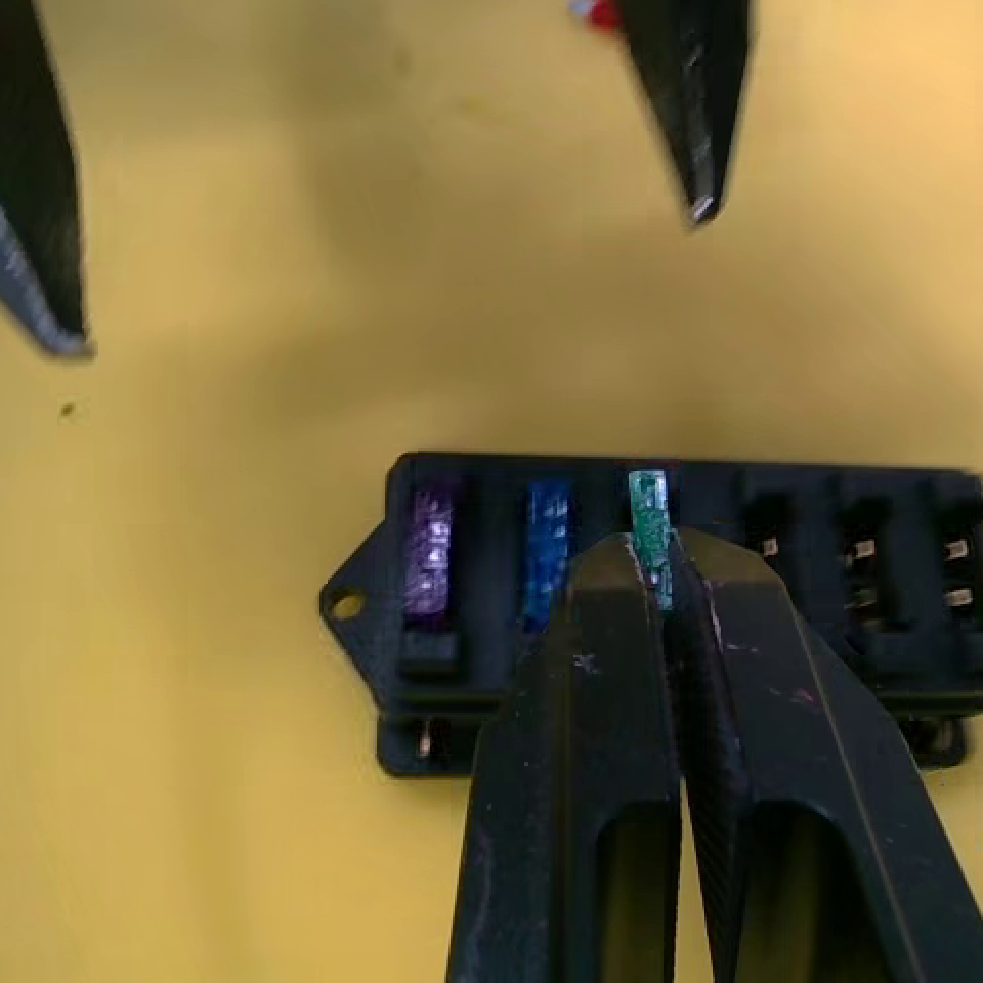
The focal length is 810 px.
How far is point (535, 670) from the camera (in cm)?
7.0
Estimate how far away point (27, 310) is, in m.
0.08
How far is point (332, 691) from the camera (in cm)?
12.1
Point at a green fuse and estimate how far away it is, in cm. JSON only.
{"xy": [648, 486], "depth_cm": 11.0}
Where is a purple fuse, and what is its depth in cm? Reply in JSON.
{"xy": [433, 500], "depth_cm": 11.4}
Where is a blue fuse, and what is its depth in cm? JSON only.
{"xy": [547, 496], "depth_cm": 11.7}
